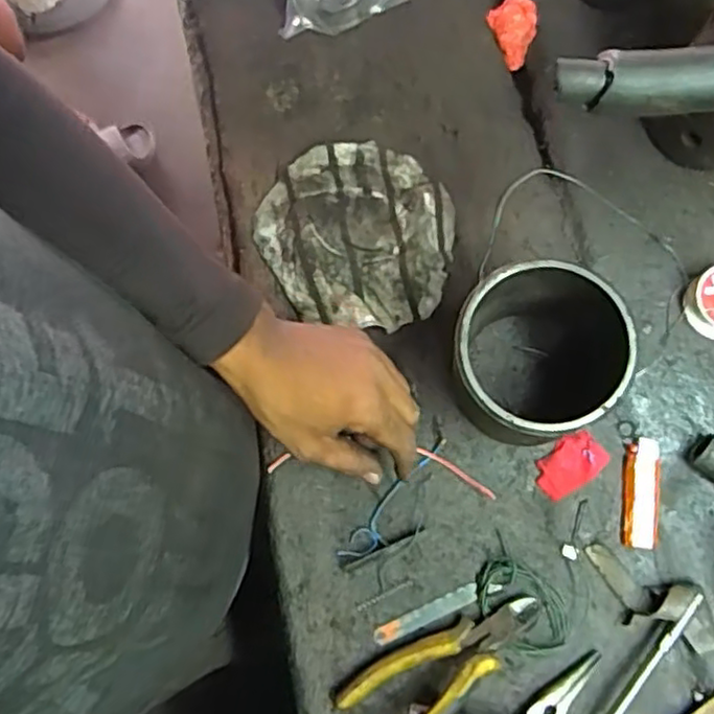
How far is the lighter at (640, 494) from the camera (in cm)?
52.5
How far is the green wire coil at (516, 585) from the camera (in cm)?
51.3
